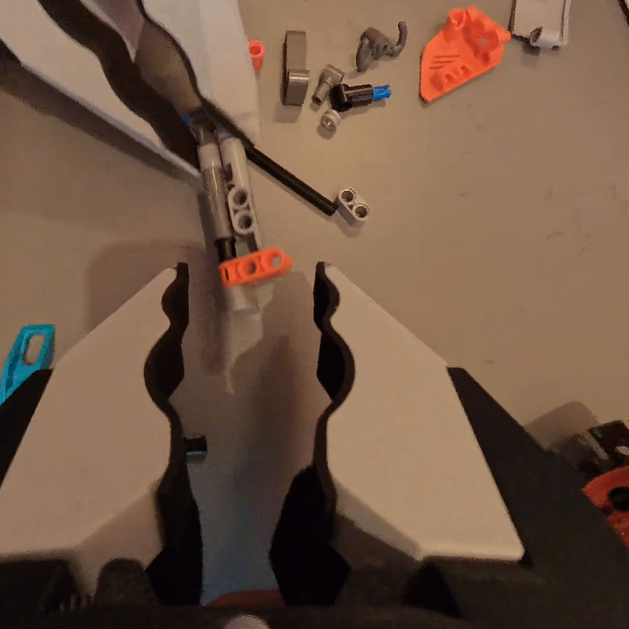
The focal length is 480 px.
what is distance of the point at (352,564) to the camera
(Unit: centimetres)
Close to 7.6 centimetres.
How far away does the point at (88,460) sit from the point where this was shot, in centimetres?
About 7.0 centimetres from the camera.
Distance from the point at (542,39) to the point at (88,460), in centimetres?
Just about 23.7 centimetres.
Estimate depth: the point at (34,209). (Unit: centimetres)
Depth: 16.9 centimetres.
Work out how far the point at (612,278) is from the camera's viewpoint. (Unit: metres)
Depth: 0.211 metres.
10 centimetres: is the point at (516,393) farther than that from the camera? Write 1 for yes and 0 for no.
1
